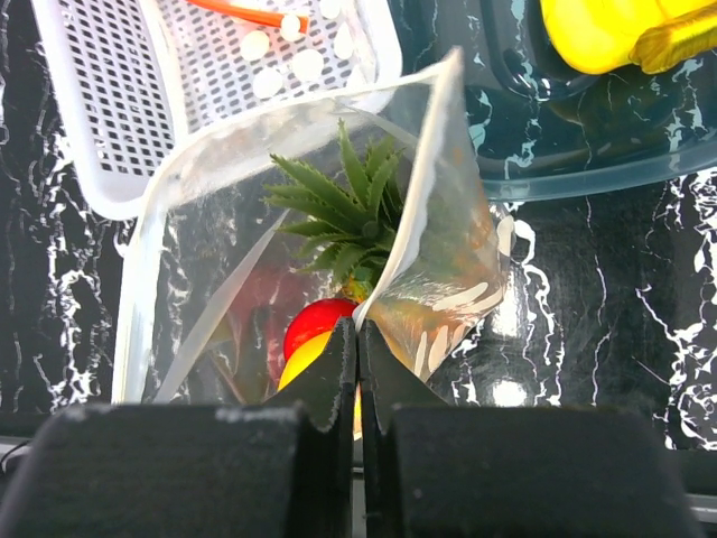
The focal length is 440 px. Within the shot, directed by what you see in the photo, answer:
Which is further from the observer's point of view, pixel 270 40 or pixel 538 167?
pixel 270 40

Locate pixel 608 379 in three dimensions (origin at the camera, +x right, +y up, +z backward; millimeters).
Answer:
(191, -82, -339)

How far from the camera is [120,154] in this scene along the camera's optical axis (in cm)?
36.7

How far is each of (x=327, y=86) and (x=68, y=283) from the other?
0.352 m

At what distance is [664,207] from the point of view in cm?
32.9

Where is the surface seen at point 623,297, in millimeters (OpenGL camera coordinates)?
(201, -18, -336)

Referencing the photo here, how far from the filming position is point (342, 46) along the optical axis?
0.381 meters

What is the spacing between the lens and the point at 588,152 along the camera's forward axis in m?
0.342

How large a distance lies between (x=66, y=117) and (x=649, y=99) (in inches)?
17.83

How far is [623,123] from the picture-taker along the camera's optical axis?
0.336 meters

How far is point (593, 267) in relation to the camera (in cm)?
34.2

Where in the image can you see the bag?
(448, 258)

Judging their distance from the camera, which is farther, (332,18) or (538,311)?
(332,18)

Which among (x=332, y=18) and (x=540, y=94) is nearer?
(x=540, y=94)

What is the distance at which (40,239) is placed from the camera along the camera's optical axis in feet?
1.599

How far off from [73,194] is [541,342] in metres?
0.498

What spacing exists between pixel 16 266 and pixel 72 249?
8.3 centimetres

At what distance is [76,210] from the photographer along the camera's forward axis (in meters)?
0.474
